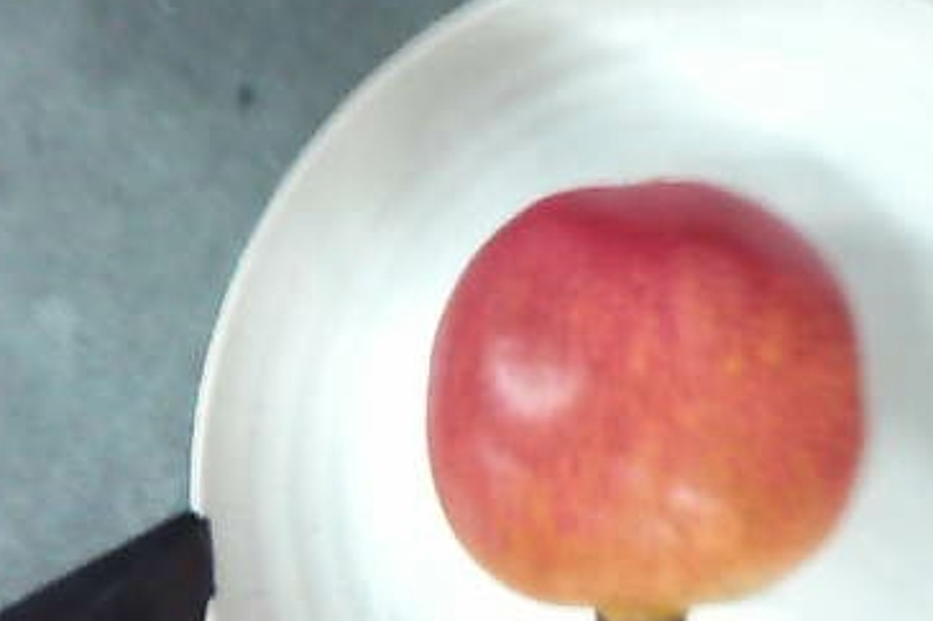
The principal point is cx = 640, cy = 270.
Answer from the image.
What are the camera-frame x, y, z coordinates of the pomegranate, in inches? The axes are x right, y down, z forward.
(0.0, 0.9, 7.2)
